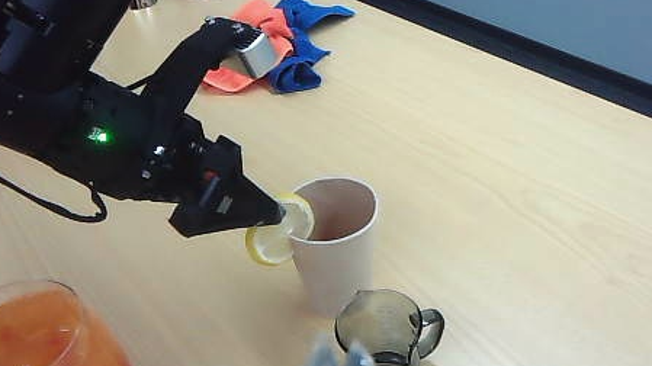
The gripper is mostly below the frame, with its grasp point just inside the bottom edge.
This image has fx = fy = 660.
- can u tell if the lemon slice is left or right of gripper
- Left
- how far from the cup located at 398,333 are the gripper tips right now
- Approx. 403 mm
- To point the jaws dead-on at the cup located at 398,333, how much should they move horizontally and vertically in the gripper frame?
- 1 mm to the left and 308 mm down
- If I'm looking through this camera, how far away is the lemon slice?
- Approx. 466 mm
